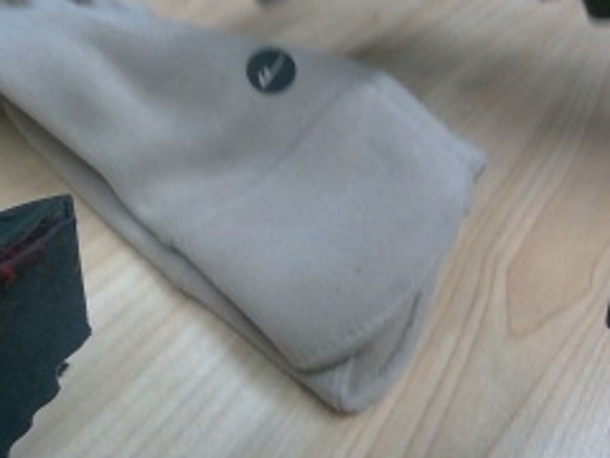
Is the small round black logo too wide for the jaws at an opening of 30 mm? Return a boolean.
False

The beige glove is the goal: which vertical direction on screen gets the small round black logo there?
Down.

